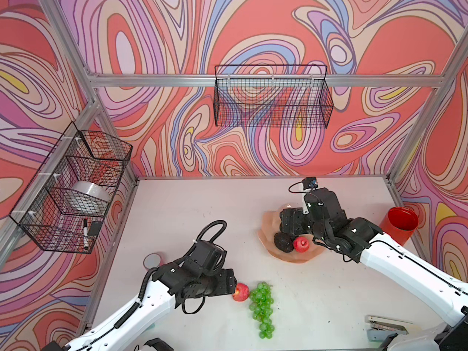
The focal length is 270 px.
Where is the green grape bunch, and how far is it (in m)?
(261, 297), 0.822 m
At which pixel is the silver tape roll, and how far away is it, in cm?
(85, 198), 71.2 cm
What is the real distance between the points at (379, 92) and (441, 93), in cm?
20.4
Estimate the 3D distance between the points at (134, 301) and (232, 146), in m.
0.796
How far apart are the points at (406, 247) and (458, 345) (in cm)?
61.2
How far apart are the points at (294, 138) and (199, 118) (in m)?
0.394
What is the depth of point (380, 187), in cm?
123.0
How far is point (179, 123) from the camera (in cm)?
107.2
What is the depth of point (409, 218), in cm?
93.3
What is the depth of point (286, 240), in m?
0.946
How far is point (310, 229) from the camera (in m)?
0.658
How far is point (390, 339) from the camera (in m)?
0.673
